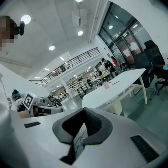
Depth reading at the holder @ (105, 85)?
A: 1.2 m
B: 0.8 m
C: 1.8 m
B: 0.8 m
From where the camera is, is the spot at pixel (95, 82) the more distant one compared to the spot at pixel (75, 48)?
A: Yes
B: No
B: No
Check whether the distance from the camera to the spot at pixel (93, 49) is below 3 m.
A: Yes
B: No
B: No
